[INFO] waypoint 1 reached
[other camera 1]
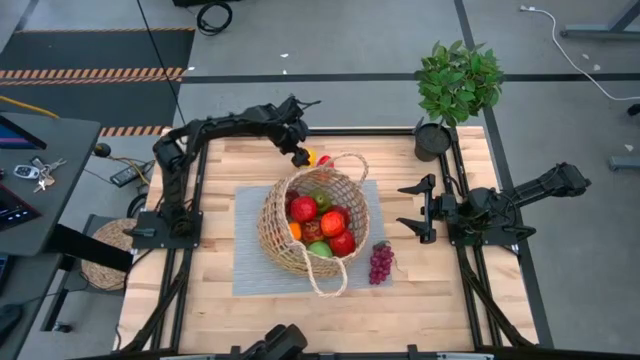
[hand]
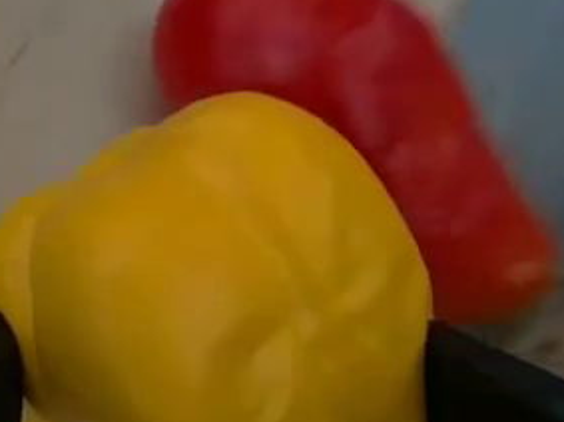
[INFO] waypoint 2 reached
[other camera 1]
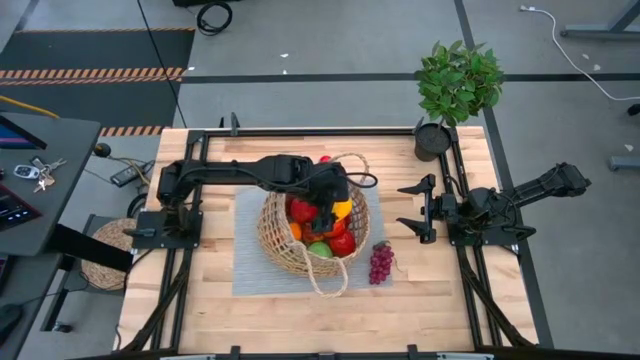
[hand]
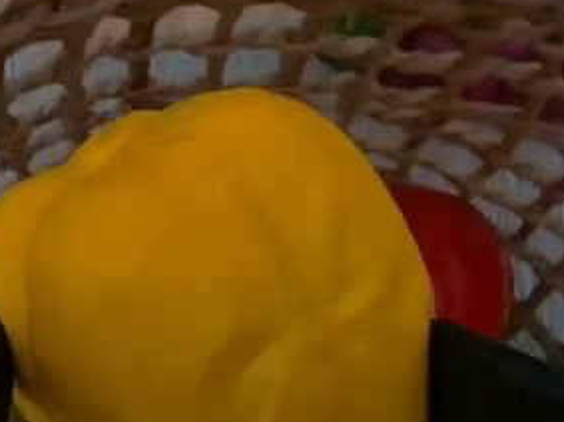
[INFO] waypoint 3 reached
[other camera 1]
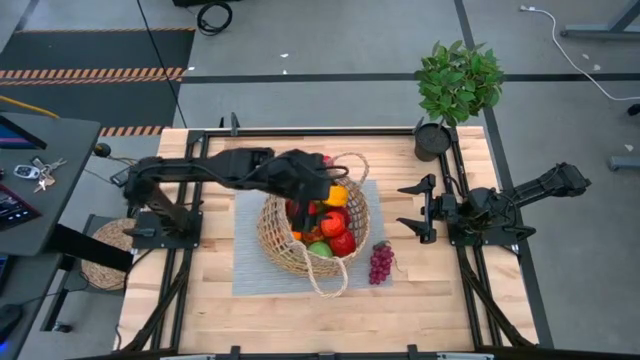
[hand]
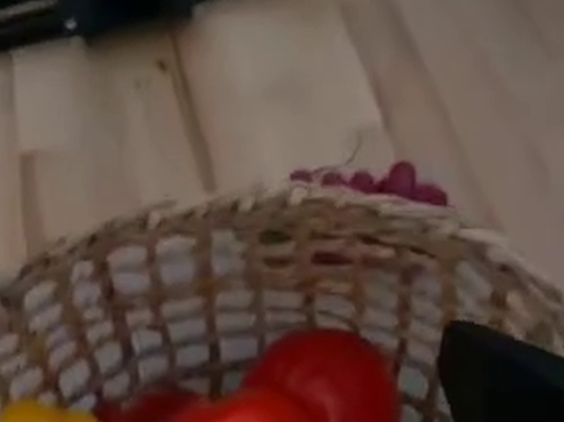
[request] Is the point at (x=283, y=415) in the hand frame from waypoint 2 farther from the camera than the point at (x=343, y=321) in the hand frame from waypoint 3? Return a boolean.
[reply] false
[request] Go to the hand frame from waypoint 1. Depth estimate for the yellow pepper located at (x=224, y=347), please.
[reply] 8.2 centimeters
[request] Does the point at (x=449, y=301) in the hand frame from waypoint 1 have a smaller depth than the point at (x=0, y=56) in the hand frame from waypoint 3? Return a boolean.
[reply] true
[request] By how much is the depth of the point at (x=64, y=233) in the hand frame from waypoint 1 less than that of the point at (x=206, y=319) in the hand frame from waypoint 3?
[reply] 25.1 centimeters
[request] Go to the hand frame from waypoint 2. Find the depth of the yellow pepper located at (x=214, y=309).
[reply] 8.4 centimeters
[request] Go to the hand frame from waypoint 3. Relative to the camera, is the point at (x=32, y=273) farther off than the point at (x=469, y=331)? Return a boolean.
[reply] true
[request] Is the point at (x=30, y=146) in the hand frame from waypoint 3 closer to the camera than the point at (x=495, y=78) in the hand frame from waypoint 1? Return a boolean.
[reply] false
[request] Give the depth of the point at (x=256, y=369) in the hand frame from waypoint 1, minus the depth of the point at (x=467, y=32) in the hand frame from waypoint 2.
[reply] -9.3 centimeters
